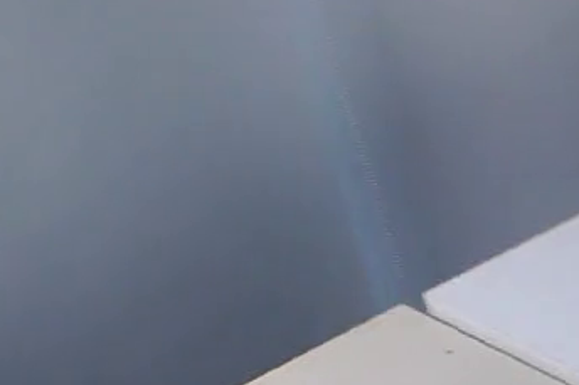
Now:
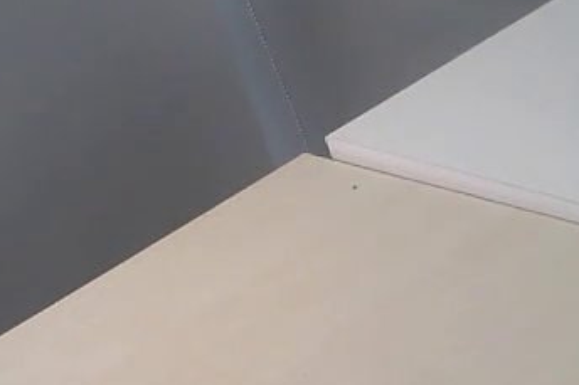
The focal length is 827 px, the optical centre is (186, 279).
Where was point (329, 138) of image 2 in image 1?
[425, 295]
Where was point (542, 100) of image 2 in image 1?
out of view
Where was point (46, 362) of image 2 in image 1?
out of view
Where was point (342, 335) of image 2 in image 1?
out of view
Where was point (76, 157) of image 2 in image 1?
[185, 277]
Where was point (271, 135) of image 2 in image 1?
[367, 267]
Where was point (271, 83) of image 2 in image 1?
[371, 220]
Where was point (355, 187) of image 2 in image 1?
[449, 353]
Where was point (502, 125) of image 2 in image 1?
out of view
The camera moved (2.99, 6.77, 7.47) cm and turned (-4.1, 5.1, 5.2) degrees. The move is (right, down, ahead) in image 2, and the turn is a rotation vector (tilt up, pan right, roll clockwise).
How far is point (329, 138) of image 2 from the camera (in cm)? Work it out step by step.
Same point in image 1: (425, 295)
Lens distortion: small
Corrected for the turn = (425, 295) rotated by (4.1, -5.1, -5.2) degrees = (345, 218)
Shift in y = 218 - 138 = 80 px
Pixels from centre = 218 - 279 = -61 px
Depth = (focal length * move down - pixels from centre * move ahead) / shift = (827 * 6.77 - (-61) * 7.47) / 80 = (5598.79 - (-455.67)) / 80 = 6054.46 / 80 = 75.7 cm
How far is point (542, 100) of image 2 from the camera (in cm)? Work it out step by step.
Same point in image 1: out of view, so can't triangulate
Depth ≈ 64.9 cm
